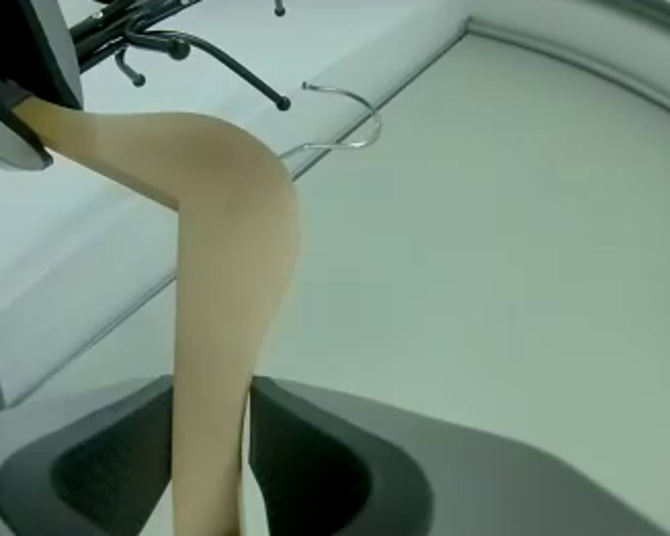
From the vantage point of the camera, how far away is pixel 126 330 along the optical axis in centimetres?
50.5

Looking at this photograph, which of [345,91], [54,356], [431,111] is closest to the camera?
[54,356]

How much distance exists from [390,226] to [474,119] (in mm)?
417

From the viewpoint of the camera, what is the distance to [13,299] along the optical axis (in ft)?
1.107

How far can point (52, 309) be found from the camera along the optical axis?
40.0cm

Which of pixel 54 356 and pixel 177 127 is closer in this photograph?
pixel 177 127

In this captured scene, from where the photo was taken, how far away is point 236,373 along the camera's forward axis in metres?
0.097

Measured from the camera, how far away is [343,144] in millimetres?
733

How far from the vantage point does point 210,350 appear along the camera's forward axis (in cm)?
9.5

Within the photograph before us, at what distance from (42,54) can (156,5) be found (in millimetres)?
244

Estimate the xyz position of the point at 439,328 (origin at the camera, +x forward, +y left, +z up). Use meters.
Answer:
(0.527, -0.172, -0.098)

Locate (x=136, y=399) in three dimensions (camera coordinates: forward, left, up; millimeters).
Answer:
(73, 53, -40)

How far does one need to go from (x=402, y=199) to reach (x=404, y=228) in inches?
2.82

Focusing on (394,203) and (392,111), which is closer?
(394,203)

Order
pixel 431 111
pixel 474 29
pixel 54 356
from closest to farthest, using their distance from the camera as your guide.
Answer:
pixel 54 356, pixel 431 111, pixel 474 29

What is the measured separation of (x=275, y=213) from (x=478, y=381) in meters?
0.489

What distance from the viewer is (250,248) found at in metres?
0.104

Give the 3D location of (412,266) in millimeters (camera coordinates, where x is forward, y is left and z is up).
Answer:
(580, -140, 1)

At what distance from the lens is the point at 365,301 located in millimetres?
551

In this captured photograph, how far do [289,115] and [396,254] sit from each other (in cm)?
34.7

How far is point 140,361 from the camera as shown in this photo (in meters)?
0.485

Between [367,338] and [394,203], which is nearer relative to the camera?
[367,338]

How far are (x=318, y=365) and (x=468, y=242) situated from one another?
13.88 inches
